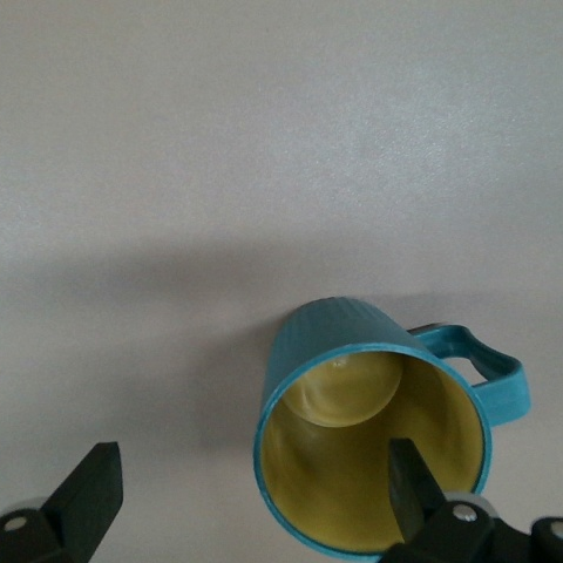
Which horizontal direction in the image must a gripper holding the cup go to deliver it to the handle, left or right?
Answer: Right.
After turning the printed photo 360 degrees, which side of the handle is the cup on, left or right?
Answer: Left.
If the handle were picked up and set down right beside the cup, would it have moved mostly toward the camera or away from the camera?
Answer: Away from the camera.
